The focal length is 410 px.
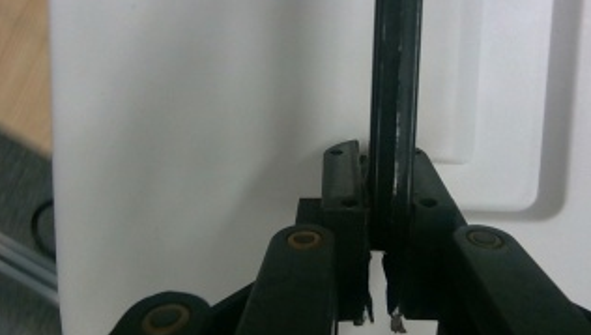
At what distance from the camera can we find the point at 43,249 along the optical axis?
1.04 meters

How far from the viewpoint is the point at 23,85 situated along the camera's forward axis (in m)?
0.34

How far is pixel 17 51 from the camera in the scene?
0.33m

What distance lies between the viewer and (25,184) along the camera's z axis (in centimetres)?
101.9

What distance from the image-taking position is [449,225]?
0.07 m

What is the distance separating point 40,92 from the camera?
33.5 centimetres

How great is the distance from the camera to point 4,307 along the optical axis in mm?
1083
